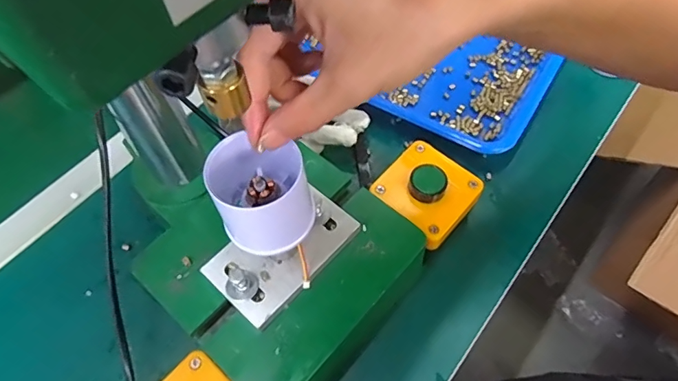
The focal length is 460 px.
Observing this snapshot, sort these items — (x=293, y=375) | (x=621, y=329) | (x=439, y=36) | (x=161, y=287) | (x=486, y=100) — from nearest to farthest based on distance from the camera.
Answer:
(x=439, y=36), (x=293, y=375), (x=161, y=287), (x=486, y=100), (x=621, y=329)

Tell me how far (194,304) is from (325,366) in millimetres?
107

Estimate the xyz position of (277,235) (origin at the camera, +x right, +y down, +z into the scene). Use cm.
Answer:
(-3.7, 2.7, 27.4)

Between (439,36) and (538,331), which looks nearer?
(439,36)

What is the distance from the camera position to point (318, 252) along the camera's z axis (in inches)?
12.67

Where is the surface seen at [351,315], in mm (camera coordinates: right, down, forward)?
(9, 84, 311)

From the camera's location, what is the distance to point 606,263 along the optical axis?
1.059 m

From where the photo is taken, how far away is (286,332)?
30.2 centimetres

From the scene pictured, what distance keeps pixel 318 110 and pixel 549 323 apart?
986 mm

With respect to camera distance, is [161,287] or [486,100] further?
[486,100]

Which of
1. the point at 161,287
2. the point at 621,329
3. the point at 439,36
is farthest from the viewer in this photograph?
the point at 621,329

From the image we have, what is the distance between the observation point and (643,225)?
102.1 centimetres

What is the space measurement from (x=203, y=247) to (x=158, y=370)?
4.05 inches

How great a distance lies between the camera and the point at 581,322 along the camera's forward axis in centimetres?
99.7

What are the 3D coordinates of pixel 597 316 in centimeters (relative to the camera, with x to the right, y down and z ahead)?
(56.1, 27.4, 99.9)

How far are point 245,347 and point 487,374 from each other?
2.877 feet

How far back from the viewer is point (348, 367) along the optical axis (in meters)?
0.344

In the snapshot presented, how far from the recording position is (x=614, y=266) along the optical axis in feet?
3.449

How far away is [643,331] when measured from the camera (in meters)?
1.004

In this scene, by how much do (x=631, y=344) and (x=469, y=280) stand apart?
2.808ft

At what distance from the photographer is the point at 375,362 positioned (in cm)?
34.5

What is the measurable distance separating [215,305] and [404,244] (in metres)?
0.139

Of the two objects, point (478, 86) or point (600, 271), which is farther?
point (600, 271)
